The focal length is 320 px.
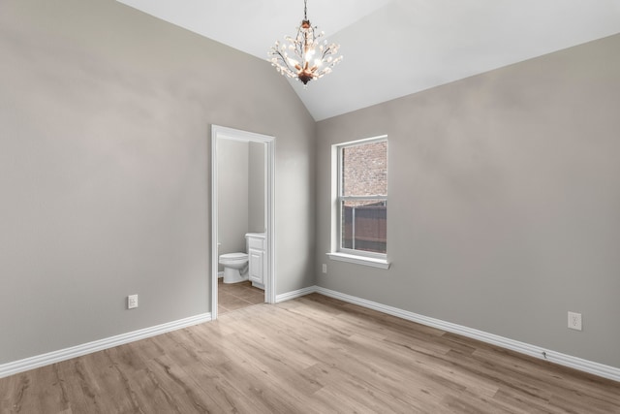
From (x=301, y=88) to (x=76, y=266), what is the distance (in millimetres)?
3156

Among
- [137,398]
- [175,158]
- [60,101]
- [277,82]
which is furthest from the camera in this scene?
[277,82]

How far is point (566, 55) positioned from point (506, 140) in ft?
2.42

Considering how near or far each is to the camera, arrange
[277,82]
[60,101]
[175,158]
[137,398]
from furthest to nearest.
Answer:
[277,82]
[175,158]
[60,101]
[137,398]

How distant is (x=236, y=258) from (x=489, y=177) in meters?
3.79

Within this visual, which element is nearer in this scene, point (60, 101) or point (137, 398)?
point (137, 398)

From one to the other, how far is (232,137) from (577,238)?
11.3 feet

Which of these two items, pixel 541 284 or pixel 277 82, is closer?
pixel 541 284

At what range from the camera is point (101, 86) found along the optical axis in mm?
2777

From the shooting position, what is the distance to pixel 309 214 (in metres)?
4.55

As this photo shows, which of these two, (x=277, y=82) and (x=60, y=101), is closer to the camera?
(x=60, y=101)

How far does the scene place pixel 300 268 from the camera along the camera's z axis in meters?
4.46

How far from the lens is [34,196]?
250 cm

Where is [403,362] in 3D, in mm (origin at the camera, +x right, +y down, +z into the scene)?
(769, 1275, 2596)

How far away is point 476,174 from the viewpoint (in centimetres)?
301

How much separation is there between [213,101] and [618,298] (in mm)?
3996

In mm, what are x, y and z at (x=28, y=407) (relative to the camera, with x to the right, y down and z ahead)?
(-1796, 1280, 2014)

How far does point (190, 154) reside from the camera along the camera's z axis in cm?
334

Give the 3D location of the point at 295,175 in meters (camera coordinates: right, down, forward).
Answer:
(-0.19, -0.43, 4.36)

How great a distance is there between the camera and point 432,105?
10.9 feet

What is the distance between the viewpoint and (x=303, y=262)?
177 inches

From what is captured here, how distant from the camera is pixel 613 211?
2.34 meters

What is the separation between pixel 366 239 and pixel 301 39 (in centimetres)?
247
